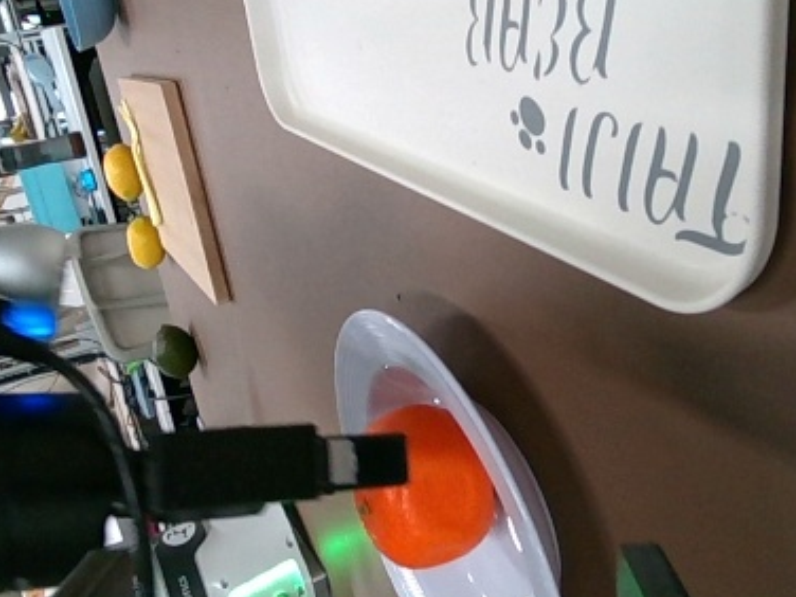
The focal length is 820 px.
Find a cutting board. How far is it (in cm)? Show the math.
Position in the image: (185, 223)
Edge pixels: (147, 79), (200, 286)
Size in the image = sqrt((200 - 147)**2 + (286 - 79)**2) = 214 px
Physical size ~ 24.3 cm
Depth = focal length * physical size / size in the image = 820 * 24.3 / 214 = 93.1 cm
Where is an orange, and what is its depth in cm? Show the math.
Position in the image: (424, 521)
Edge pixels: (384, 415), (455, 558)
Size in the image = sqrt((455 - 384)**2 + (558 - 415)**2) = 160 px
Physical size ~ 7.0 cm
Depth = focal length * physical size / size in the image = 820 * 7.0 / 160 = 35.9 cm
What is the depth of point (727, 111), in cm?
20.0
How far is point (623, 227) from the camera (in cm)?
25.1
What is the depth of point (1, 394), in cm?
29.7
